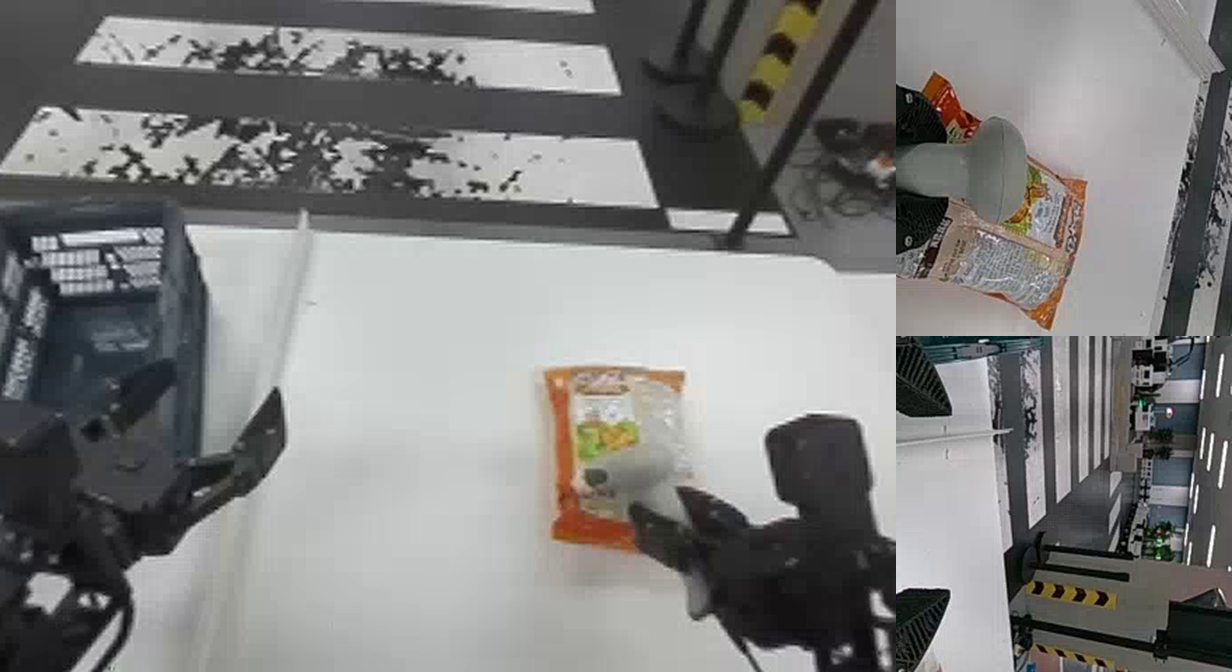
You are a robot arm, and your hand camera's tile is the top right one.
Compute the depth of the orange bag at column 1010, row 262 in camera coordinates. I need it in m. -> Estimated at 0.27 m.
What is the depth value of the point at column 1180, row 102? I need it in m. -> 0.59 m.
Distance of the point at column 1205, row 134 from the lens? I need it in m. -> Looks like 2.28 m.
